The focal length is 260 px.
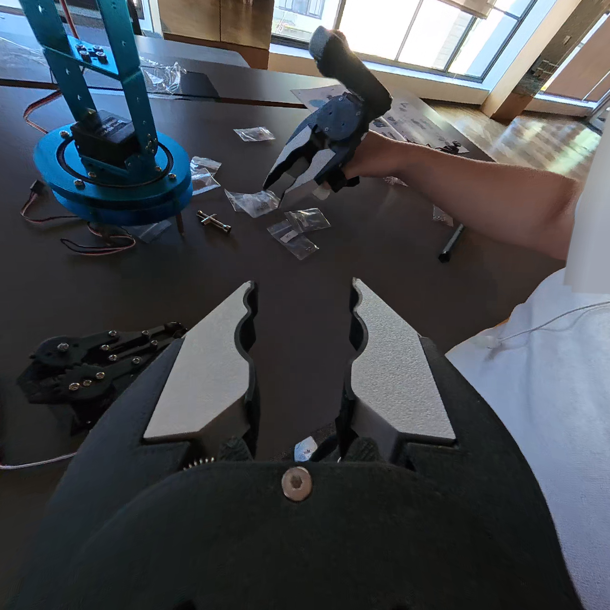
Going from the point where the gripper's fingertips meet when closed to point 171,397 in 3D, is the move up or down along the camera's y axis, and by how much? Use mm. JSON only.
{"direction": "down", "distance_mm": 40}

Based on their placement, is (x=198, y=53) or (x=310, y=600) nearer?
(x=310, y=600)

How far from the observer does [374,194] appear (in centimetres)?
46.3

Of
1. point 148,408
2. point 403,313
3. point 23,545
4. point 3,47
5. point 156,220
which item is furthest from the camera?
point 3,47

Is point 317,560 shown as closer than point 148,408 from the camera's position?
Yes

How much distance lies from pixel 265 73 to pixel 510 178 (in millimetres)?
603

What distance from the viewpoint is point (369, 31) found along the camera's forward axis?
337.8cm

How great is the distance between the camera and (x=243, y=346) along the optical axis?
102 mm

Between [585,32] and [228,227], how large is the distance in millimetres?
7489

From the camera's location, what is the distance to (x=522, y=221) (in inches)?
13.85

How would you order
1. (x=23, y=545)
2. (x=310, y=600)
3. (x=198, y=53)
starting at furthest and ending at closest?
(x=198, y=53) > (x=23, y=545) > (x=310, y=600)

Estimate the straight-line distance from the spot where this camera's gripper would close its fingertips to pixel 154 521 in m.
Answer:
0.122

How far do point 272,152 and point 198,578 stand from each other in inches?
20.20

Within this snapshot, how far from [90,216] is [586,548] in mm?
432

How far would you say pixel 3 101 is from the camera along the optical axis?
1.111 feet

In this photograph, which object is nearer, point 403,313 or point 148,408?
point 148,408

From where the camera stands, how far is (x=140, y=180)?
0.753 feet

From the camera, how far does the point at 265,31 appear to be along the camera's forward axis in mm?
2360

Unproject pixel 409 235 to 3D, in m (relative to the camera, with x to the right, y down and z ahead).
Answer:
(0.173, -0.116, 0.425)

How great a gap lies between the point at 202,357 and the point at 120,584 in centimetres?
5.2

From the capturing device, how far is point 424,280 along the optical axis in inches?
14.80

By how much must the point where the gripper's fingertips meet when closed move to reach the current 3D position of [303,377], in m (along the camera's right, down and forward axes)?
(-0.001, 0.086, 0.100)

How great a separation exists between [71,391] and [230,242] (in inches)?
8.37

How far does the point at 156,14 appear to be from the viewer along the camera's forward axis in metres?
2.045

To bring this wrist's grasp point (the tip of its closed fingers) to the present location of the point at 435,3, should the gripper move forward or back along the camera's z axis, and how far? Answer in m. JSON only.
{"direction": "forward", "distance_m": 3.311}

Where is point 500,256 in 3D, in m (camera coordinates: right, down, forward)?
(0.355, -0.088, 0.464)

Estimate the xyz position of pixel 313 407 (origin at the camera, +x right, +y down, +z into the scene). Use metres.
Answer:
(0.008, 0.096, 0.240)
